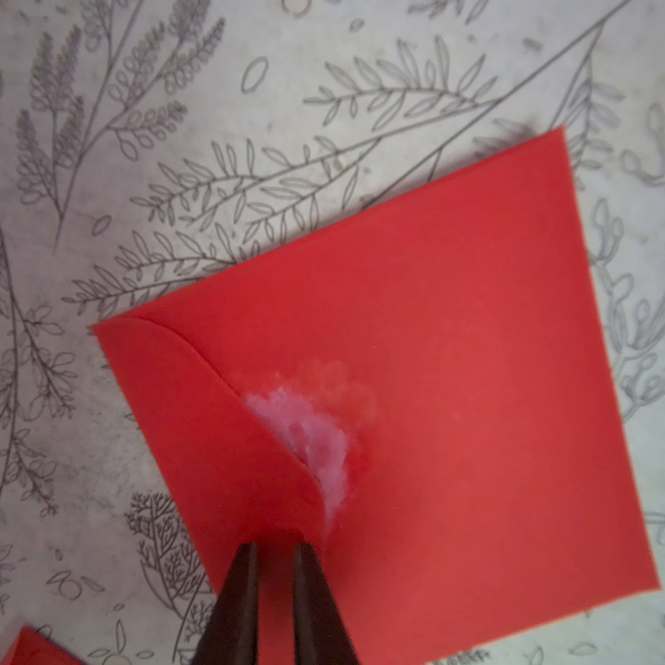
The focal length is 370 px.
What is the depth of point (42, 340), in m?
0.089
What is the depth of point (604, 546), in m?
0.092
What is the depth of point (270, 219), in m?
0.084
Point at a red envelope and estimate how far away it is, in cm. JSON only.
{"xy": [410, 331], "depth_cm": 8.5}
